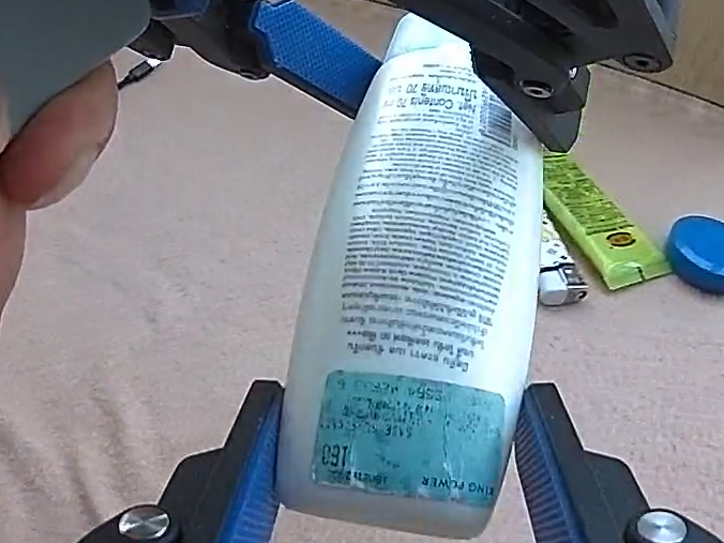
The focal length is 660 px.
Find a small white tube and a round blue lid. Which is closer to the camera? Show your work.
Small white tube: pixel (411, 344), depth: about 10.8 cm
Round blue lid: pixel (709, 252), depth: about 30.7 cm
Compare the depths: 10.8 < 30.7
Closer to the camera: small white tube
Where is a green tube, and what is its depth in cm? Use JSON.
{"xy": [585, 213], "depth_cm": 32.6}
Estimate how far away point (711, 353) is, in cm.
26.9
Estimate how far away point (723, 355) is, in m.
0.268
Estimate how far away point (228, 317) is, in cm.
26.8
